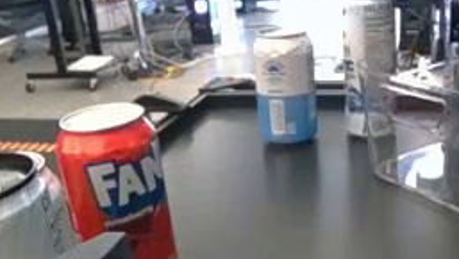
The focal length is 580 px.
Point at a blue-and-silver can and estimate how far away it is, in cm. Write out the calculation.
Position in the image: (284, 50)
Opposite edges: (282, 28), (288, 142)
Span in pixels = sqrt((288 - 282)^2 + (142 - 28)^2) = 114 px
Real span: about 12.5 cm
Distance = focal length * real span / span in pixels = 580 * 12.5 / 114 = 63.6 cm
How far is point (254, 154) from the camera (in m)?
0.64
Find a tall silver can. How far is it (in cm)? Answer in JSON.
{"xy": [367, 9], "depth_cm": 59.7}
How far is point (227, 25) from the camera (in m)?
5.27
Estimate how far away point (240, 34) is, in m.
5.17
